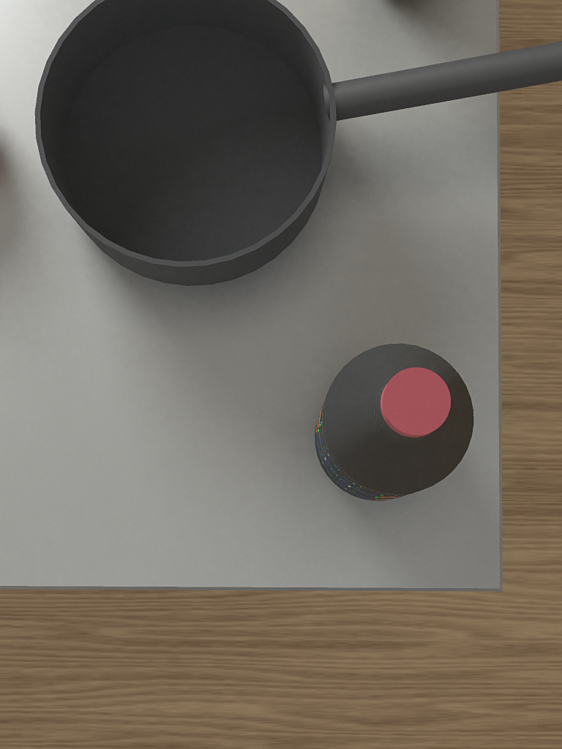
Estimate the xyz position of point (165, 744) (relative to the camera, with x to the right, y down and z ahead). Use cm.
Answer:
(-10.8, 34.5, 166.6)

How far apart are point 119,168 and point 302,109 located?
118 millimetres

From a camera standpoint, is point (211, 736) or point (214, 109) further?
point (211, 736)

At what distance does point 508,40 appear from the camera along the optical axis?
1.728 metres

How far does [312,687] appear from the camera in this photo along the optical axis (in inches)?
65.80

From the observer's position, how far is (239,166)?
1.096 metres

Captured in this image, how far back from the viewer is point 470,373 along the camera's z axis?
108.9cm

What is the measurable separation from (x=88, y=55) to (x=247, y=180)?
12.1 centimetres

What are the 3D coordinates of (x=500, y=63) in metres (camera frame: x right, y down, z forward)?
(0.122, -0.173, 0.992)

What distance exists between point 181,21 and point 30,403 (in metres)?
0.251

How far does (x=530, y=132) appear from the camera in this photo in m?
1.720

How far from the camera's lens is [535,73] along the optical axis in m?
0.990

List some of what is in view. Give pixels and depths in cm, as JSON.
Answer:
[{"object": "pot", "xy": [216, 127], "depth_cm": 109.8}]

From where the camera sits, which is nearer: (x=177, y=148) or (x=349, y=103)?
(x=349, y=103)

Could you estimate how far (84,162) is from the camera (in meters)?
1.096

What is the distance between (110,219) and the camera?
1093 mm

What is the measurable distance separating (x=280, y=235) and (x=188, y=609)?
73.8 cm

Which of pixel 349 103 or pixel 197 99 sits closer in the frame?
pixel 349 103
